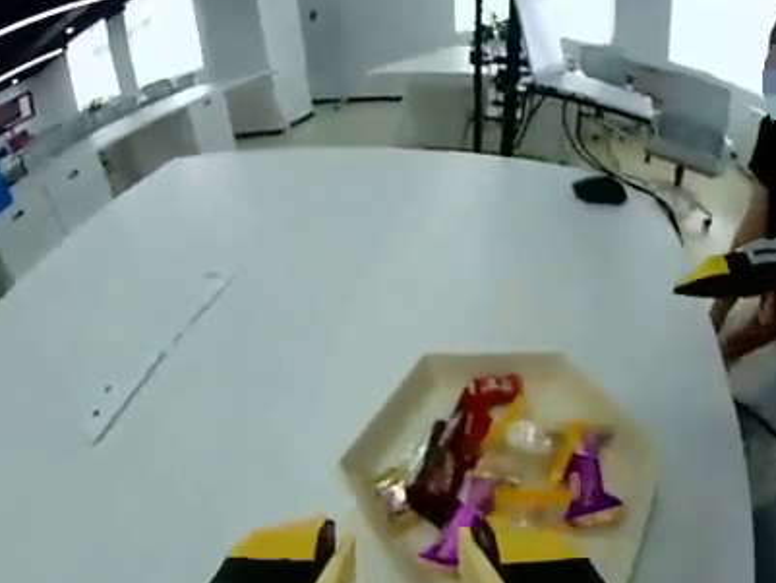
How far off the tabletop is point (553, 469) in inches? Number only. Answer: 0.8
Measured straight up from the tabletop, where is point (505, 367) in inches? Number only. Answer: 0.9
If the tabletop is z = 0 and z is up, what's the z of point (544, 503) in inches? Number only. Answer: 1.0
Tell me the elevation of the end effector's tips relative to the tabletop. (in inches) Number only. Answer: 5.6
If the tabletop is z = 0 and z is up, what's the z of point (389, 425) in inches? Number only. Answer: 0.8
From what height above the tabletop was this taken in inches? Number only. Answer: 10.4
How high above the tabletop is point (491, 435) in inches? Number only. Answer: 0.8
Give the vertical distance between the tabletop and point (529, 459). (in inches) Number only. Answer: 1.0
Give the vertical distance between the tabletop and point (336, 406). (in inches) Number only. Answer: 0.0
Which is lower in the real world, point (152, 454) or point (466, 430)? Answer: point (152, 454)
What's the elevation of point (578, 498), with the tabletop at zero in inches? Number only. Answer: 0.8
